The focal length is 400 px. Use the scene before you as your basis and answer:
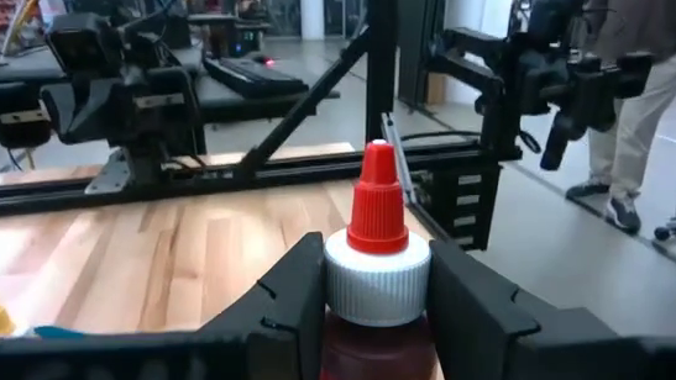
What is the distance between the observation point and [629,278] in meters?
1.718

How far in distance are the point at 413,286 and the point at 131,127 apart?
1.305 feet

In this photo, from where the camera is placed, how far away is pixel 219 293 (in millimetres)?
409

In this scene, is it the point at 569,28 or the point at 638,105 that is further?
the point at 638,105

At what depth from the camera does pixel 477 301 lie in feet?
0.242

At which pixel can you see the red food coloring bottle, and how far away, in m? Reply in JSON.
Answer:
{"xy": [370, 291], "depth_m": 0.090}

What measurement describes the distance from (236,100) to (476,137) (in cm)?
52.9

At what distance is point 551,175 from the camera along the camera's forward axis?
8.782 ft

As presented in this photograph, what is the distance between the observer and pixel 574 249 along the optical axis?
1.910 meters

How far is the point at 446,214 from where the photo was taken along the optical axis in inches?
28.57

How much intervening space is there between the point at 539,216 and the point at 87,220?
2.213 metres

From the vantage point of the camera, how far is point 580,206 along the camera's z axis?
2288 mm

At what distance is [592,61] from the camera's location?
51.9 cm

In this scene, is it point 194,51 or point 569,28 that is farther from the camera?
point 194,51

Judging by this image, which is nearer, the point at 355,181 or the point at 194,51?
the point at 355,181

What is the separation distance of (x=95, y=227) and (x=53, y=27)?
0.850 ft

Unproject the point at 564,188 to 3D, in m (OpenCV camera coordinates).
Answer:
(1.433, -0.012, 2.503)

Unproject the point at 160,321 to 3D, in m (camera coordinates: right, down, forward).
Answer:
(-0.165, 0.122, 0.374)
